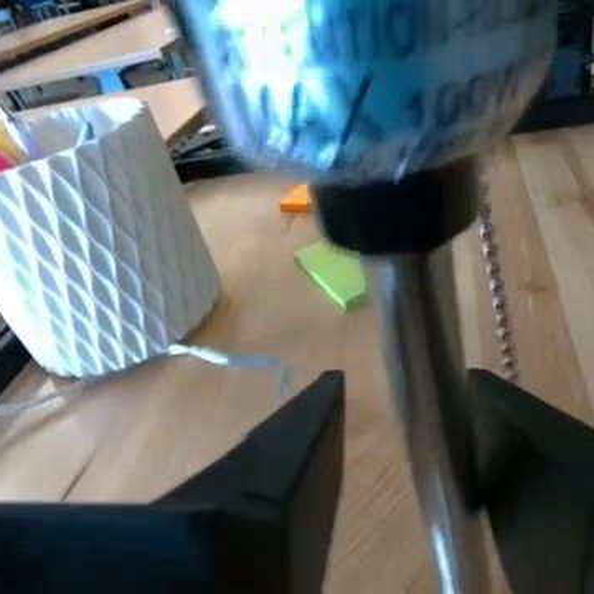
Based on the wrist camera, what up or down move of the end effector aligns it with the metal stem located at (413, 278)? Answer in centimetres.
Answer: 3.5 centimeters up relative to the gripper axis.
